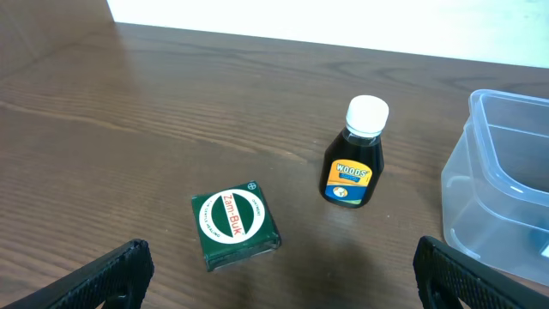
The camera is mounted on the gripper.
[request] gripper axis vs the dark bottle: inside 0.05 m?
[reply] no
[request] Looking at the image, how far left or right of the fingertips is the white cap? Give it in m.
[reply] From here, 0.072 m right.
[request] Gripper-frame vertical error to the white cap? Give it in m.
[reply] Offset is 0.010 m up.
